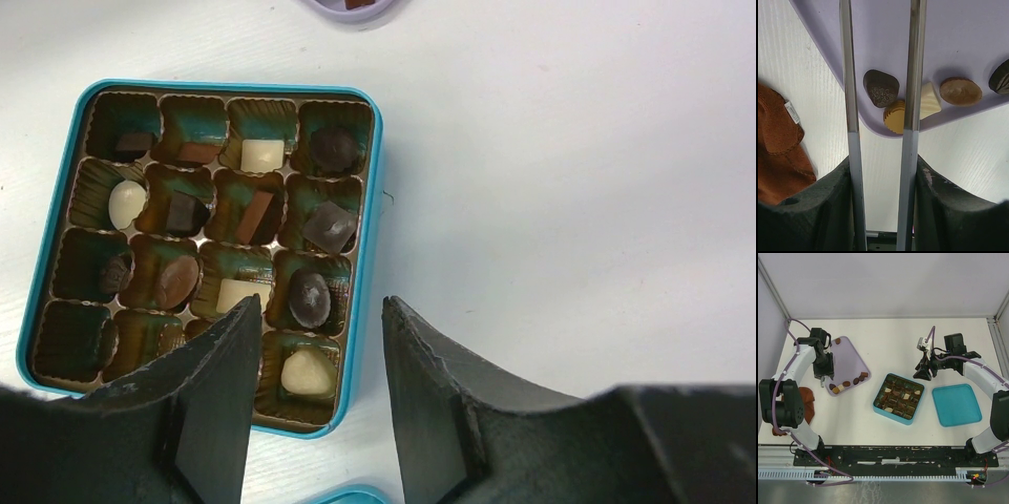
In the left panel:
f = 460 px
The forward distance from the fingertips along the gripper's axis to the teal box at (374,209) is 94 millimetres.
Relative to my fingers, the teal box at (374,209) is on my right.
